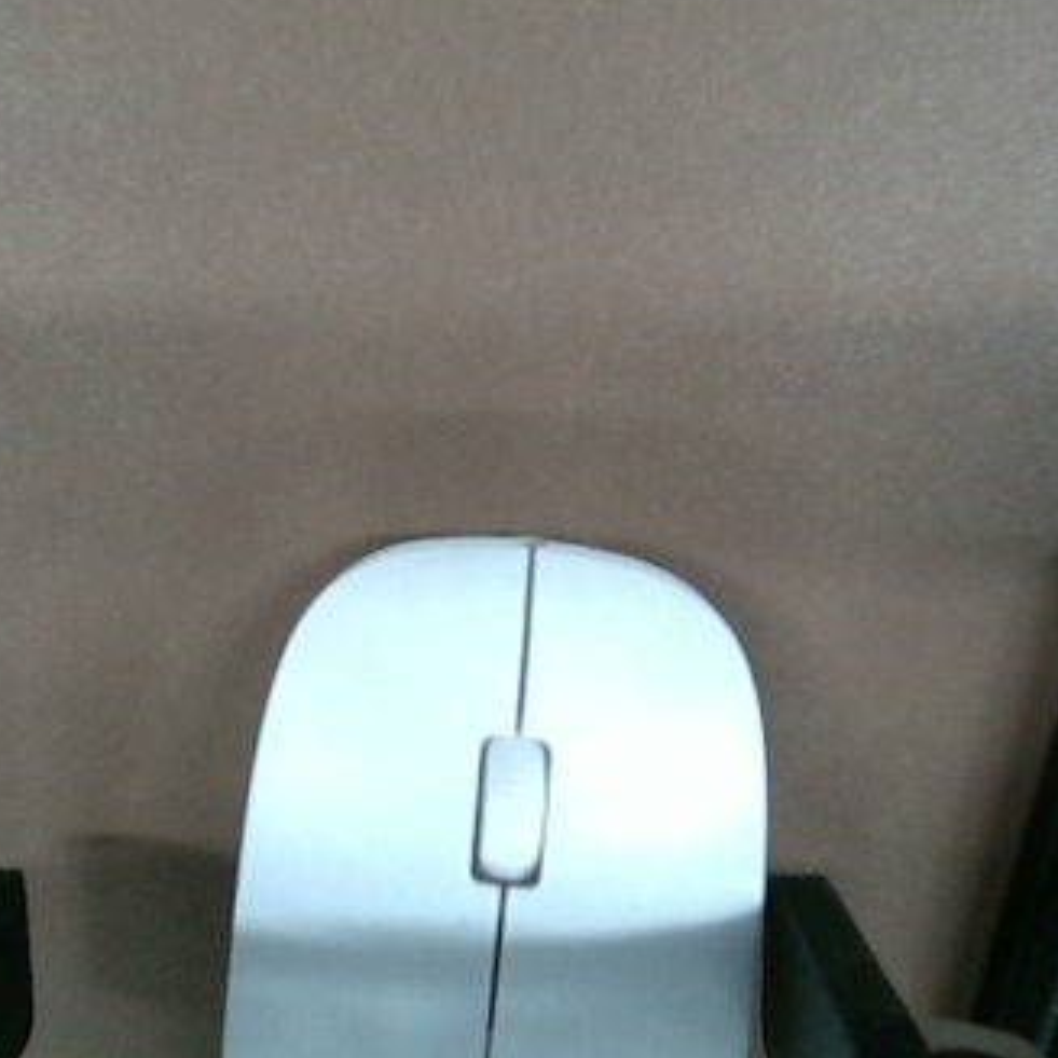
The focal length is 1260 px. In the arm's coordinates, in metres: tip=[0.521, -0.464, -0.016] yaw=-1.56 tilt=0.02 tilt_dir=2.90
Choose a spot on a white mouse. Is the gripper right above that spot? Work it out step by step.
White mouse: at (499, 888)
Going straight down, the gripper lands at: (397, 954)
Offset right in the image ≈ 0.013 m
Offset up in the image ≈ 0.024 m
Image right, in the arm's axes = (cos(yaw), sin(yaw)) = (cos(-1.56), sin(-1.56)) = (0.011, -1.000)
Image up, in the arm's axes = (-sin(yaw), cos(yaw)) = (1.000, 0.011)
Move = offset right × image right + offset up × image up = 0.013 × (0.011, -1.000) + 0.024 × (1.000, 0.011) = (0.024, -0.013) m
Target = tip + move = (0.521, -0.464) + (0.024, -0.013) = (0.545, -0.477) m
Length of the move = √(0.024² + (-0.013)²) = 0.027 m
Lined up (within 0.02 m)? 0.027 ≥ 0.02, so no
